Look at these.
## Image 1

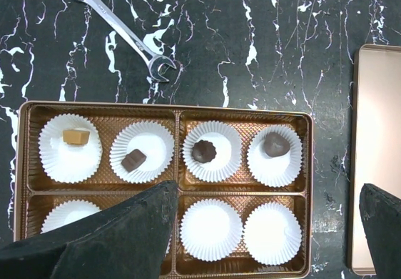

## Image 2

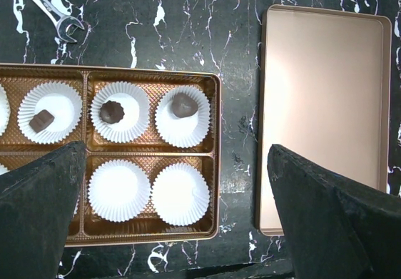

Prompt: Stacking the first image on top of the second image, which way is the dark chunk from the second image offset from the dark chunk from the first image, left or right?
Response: left

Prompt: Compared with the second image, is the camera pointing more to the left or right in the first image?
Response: left

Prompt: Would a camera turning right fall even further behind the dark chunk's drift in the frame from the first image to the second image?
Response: yes

